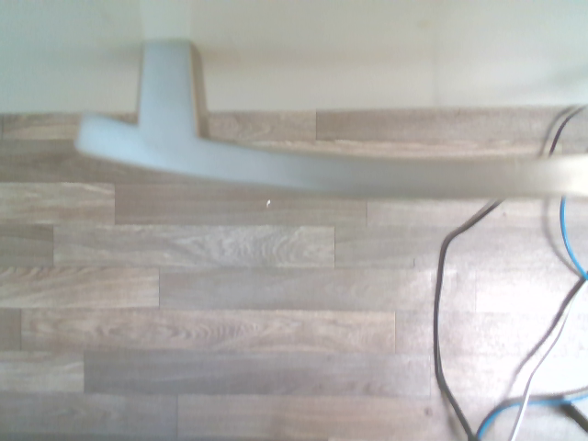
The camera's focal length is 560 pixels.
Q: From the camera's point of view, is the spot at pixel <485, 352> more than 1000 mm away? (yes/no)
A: no
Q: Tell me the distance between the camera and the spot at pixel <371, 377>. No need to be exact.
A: about 858 mm
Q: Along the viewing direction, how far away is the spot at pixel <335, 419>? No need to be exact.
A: about 861 mm
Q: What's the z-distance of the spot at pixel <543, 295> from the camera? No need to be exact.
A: about 847 mm
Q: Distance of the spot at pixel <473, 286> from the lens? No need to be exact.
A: about 851 mm
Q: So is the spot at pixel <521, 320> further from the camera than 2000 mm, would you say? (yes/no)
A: no
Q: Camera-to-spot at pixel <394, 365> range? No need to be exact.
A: about 856 mm
